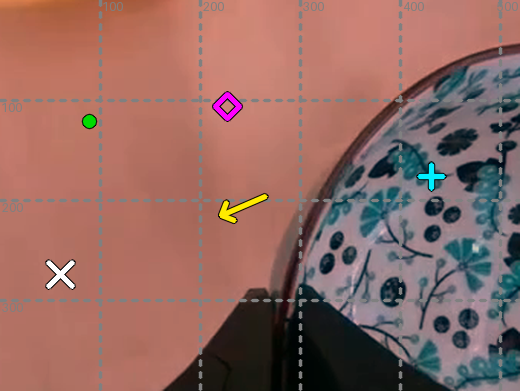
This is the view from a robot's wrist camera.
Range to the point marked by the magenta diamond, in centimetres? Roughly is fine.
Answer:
23 centimetres
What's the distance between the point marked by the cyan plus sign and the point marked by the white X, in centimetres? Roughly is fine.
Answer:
17 centimetres
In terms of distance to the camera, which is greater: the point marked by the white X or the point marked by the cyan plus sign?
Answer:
The point marked by the white X
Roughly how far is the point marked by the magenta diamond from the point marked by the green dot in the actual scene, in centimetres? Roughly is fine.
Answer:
6 centimetres
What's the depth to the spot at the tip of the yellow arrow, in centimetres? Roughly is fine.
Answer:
24 centimetres
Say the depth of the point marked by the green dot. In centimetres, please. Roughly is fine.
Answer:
22 centimetres
